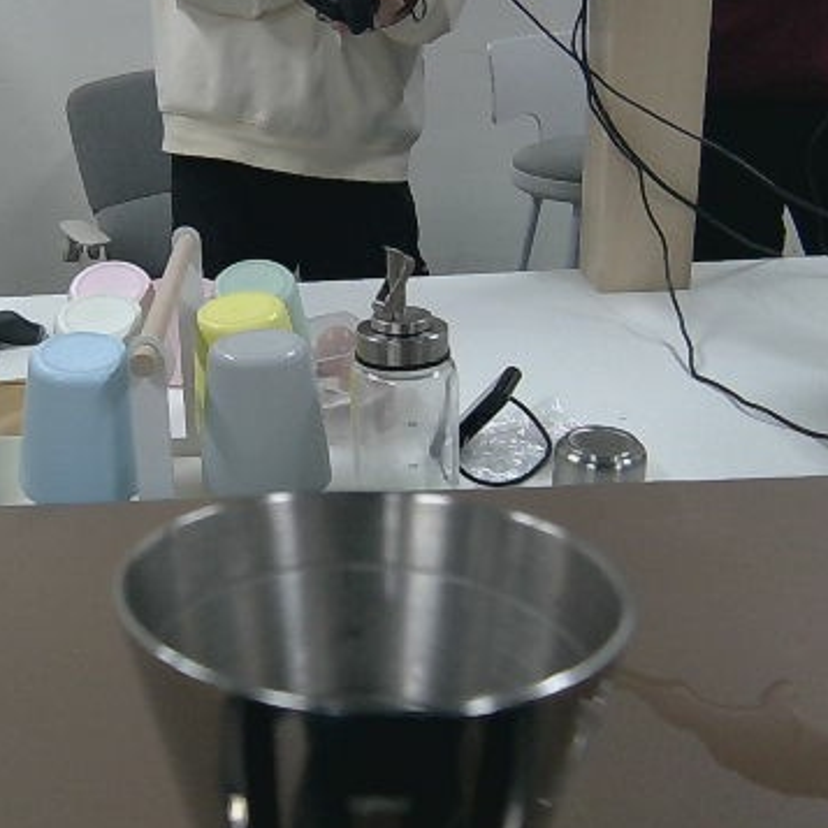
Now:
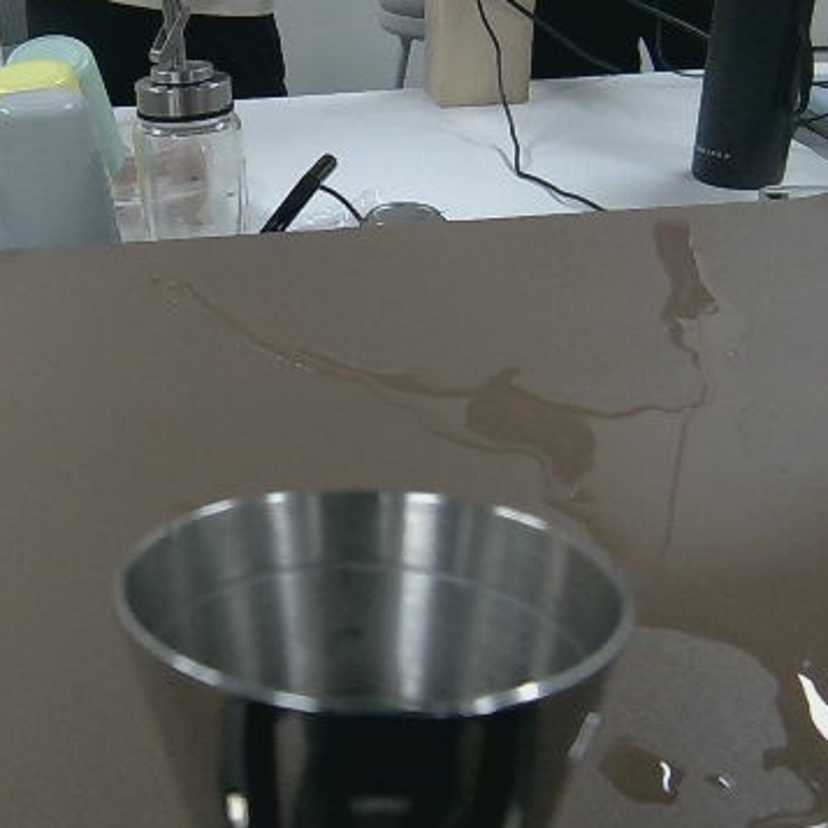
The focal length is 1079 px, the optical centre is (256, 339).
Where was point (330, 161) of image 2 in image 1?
[514, 373]
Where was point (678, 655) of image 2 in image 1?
out of view
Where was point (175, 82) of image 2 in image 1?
[395, 332]
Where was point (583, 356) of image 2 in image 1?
out of view
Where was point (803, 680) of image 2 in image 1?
out of view
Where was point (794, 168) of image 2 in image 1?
out of view
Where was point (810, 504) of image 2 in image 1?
out of view
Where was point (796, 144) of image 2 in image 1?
out of view
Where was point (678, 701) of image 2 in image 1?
out of view
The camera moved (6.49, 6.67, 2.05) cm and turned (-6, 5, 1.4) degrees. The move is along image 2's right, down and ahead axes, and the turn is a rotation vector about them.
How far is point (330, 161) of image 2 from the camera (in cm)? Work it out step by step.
In image 1: (514, 373)
Lens distortion: small
Without the rotation = (514, 373) rotated by (6, -5, -1.4) degrees = (416, 255)
Shift in y = 255 - 161 = 94 px
Pixels from centre = 255 - 339 = -84 px
Depth = (focal length · move down - pixels from centre · move ahead) / shift = (1079 · 6.67 - (-84) · 2.05) / 94 = (7196.93 - (-172.2)) / 94 = 7369.13 / 94 = 78.4 cm
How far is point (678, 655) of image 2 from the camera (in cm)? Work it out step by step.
In image 1: out of view, so can't triangulate
Depth ≈ 26.4 cm
